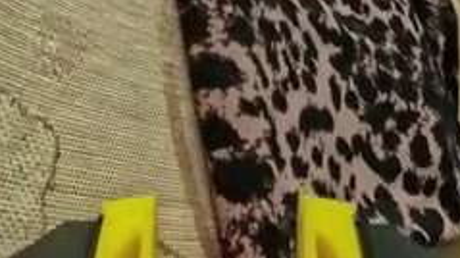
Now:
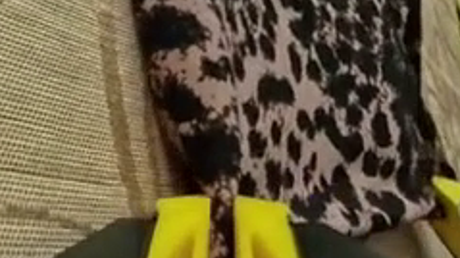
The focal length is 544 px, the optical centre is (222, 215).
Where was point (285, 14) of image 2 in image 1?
[326, 50]
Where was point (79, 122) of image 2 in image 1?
[150, 156]
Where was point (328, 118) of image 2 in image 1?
[364, 143]
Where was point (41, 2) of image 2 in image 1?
[114, 58]
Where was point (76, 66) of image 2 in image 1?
[145, 110]
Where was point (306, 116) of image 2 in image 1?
[344, 142]
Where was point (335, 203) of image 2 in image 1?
[380, 218]
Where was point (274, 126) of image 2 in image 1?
[314, 151]
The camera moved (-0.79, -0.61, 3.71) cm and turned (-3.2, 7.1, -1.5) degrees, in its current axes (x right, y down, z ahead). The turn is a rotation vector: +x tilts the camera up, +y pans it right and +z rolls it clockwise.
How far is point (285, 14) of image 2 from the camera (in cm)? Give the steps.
Match in image 1: (326, 50)
Lens distortion: too large to triangulate
Depth by eye: about 29.0 cm
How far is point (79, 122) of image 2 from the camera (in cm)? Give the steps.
Match in image 1: (150, 156)
Lens distortion: small
Corrected for the turn = (150, 156) rotated by (3.2, -7.1, 1.5) degrees = (81, 120)
Disparity in x = 81 - 79 = 2 px, too small to triangulate
Depth by eye: about 18.4 cm
